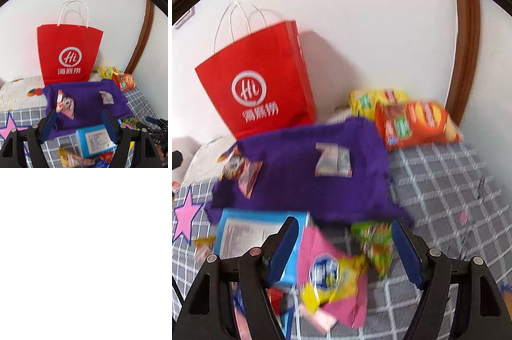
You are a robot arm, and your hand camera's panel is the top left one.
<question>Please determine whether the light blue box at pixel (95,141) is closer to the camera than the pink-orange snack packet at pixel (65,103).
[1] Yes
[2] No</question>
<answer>1</answer>
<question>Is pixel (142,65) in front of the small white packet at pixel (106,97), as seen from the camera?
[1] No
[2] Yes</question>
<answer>1</answer>
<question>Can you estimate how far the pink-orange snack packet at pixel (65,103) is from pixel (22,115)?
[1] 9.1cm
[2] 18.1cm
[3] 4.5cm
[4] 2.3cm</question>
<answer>2</answer>
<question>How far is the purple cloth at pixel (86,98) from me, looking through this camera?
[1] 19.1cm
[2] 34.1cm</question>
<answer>2</answer>
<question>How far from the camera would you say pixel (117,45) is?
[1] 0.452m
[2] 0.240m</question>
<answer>1</answer>
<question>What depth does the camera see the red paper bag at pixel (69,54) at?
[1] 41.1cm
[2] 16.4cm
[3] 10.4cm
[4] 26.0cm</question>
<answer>4</answer>
